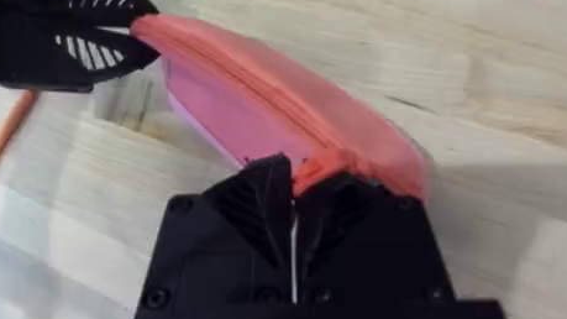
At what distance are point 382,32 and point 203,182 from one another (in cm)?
18.3

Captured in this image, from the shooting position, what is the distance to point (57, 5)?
0.898ft

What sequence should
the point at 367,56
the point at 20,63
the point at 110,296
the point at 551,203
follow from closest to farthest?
the point at 20,63, the point at 551,203, the point at 367,56, the point at 110,296

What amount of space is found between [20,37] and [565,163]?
34.8 cm

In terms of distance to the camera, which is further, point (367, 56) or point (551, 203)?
point (367, 56)

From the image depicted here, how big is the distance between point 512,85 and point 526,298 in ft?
0.46

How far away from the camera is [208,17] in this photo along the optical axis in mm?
382

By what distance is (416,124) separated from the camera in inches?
12.74

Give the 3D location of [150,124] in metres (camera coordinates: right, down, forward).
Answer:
(-0.114, -0.030, 0.389)

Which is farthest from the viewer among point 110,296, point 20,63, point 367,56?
point 110,296

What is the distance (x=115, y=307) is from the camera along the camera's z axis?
1.254 feet

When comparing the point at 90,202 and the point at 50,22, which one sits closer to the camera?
the point at 50,22

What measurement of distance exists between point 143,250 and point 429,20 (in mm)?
289

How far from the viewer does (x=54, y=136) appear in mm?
417

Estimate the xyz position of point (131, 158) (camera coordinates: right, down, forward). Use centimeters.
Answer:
(-13.0, -0.1, 39.1)

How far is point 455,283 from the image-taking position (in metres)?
0.31

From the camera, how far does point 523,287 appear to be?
0.966 ft

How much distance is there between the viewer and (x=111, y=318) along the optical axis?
1.254 ft

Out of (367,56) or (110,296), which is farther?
(110,296)

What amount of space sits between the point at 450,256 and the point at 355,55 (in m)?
0.16

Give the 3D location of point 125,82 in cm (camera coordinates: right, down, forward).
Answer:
(-14.0, -6.9, 40.0)

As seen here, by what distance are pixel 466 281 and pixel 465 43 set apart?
165mm

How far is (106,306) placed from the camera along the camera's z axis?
15.14 inches
